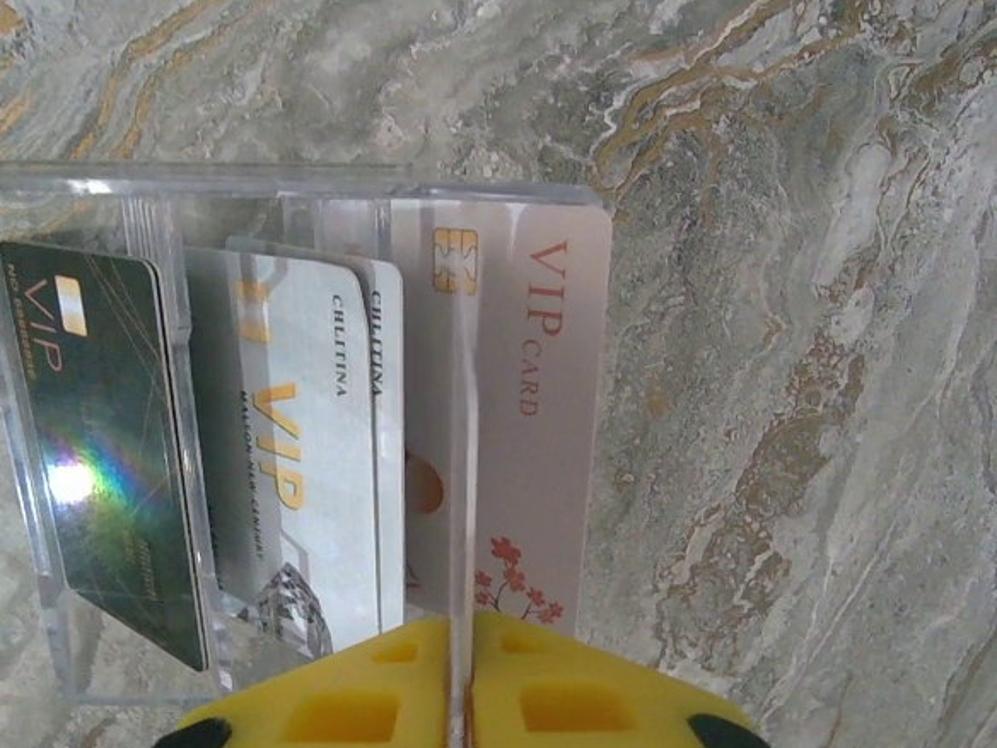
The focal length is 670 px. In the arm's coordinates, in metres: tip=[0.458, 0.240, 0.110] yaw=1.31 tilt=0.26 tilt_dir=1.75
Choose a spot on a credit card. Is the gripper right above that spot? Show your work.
Credit card: pixel (84, 309)
Spot straight below the gripper: (375, 420)
Offset right in the image: about -0.054 m
Offset up in the image: about 0.042 m
Image right, in the arm's axes = (cos(yaw), sin(yaw)) = (cos(1.31), sin(1.31)) = (0.258, 0.966)
Image up, in the arm's axes = (-sin(yaw), cos(yaw)) = (-0.966, 0.258)
Move = offset right * image right + offset up * image up = -0.054 * (0.258, 0.966) + 0.042 * (-0.966, 0.258) = (-0.055, -0.041) m
Target = tip + move = (0.458, 0.240) + (-0.055, -0.041) = (0.403, 0.199) m
Length of the move = sqrt((-0.055)^2 + (-0.041)^2) = 0.069 m
Lined up (within 0.02 m)? 0.069 >= 0.02, so no
